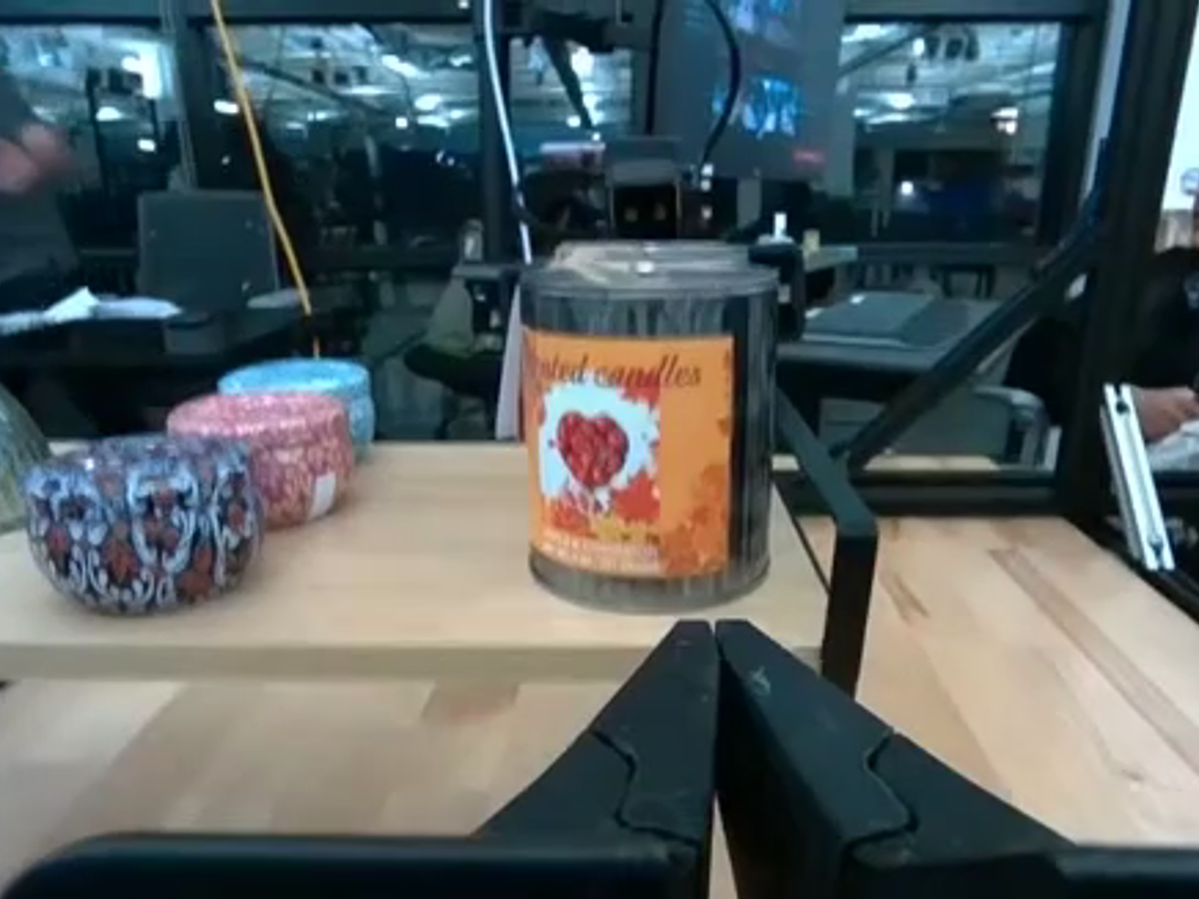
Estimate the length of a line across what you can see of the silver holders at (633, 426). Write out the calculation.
Real span ≈ 7.1 cm
Opposite edges: (520, 423), (767, 430)
Span in the image = √((767 - 520)² + (430 - 423)²) = 247 px
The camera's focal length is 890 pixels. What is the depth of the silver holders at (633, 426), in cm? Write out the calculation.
Distance from the camera = focal length · real span / span in the image = 890 · 7.1 / 247 = 25.6 cm
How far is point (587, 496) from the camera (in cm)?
24.9
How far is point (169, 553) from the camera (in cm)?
24.2
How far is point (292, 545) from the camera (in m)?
0.303
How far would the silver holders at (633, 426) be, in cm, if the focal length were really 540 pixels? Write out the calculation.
Distance from the camera = focal length · real span / span in the image = 540 · 7.1 / 247 = 15.5 cm
